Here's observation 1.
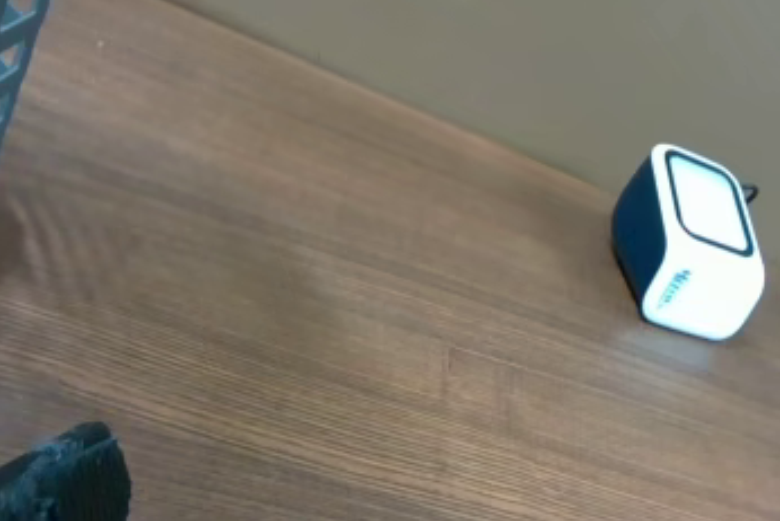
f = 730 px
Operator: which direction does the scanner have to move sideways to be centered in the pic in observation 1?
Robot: Left
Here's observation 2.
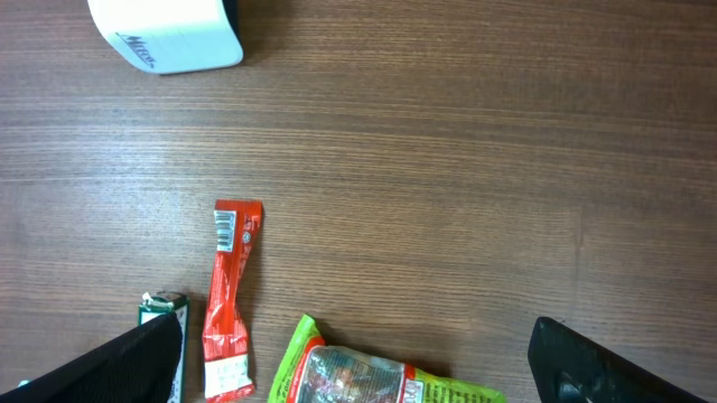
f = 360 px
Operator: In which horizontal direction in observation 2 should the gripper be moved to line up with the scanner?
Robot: Left
